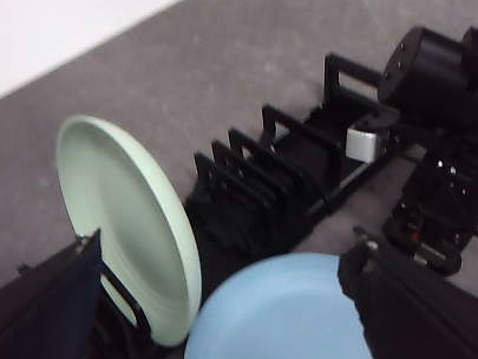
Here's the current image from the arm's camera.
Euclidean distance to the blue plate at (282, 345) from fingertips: 0.365m
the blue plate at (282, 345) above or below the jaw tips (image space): below
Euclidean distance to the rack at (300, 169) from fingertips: 0.370m
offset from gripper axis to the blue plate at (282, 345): 0.048m right and 0.256m down
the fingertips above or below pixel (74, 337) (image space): above
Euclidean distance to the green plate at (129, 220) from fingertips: 0.357m
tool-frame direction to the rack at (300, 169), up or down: down
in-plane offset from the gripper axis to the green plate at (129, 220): 0.086m left and 0.163m down
